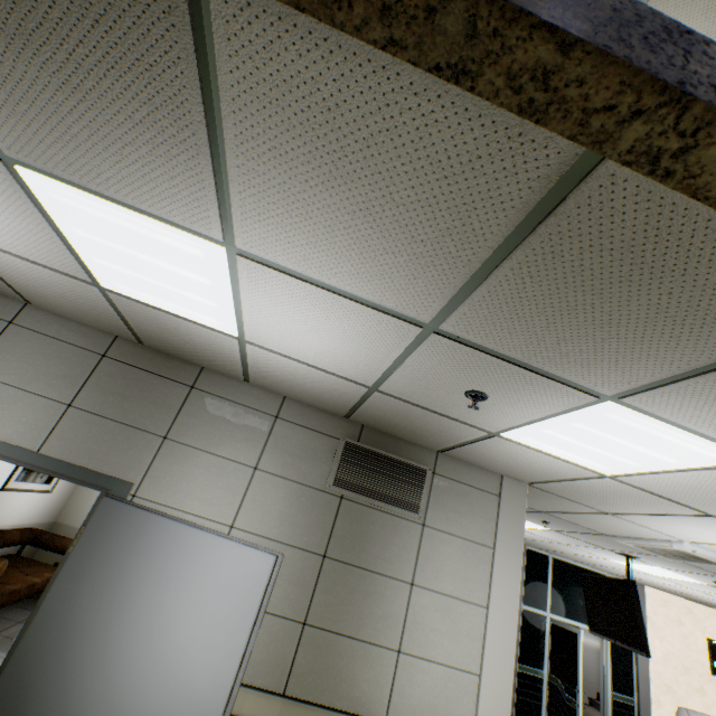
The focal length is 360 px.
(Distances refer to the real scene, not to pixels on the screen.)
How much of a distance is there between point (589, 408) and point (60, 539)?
778 centimetres

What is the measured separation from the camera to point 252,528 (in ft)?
9.81

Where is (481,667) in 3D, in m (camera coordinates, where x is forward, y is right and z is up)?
(3.00, 1.03, -2.59)

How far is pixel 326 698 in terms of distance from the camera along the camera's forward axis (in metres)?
2.69

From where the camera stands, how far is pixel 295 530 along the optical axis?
10.0 ft

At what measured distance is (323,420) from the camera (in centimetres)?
347

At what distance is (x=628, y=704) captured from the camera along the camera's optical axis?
7.89 meters

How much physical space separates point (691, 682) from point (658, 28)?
13273 mm

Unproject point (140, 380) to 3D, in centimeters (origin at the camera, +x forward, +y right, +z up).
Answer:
(321, -195, -21)

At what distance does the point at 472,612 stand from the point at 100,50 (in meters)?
4.15

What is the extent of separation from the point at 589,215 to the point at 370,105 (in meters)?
0.67

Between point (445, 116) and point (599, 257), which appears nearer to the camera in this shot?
point (445, 116)

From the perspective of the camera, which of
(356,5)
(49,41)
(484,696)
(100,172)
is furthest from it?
(484,696)

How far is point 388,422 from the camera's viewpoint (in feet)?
10.6

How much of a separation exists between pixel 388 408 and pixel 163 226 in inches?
78.2

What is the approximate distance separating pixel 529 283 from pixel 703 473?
6.94ft

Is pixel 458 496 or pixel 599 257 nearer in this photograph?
pixel 599 257

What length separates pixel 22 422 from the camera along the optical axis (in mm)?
2883

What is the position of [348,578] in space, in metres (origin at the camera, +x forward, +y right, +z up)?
(3.02, -0.08, -1.86)

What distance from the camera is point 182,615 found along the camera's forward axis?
2383 mm

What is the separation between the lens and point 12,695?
2221mm

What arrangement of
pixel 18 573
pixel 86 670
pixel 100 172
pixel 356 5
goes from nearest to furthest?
pixel 356 5 < pixel 100 172 < pixel 86 670 < pixel 18 573

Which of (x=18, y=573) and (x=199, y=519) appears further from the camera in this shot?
(x=18, y=573)
